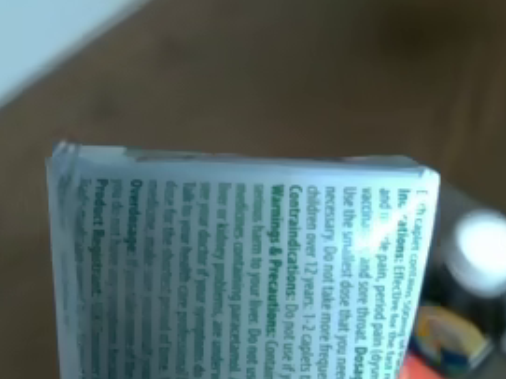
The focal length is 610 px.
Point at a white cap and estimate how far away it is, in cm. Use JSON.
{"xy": [486, 245], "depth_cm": 26.7}
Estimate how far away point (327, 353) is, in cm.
7.4
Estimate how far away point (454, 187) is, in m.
0.425
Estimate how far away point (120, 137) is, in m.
0.498
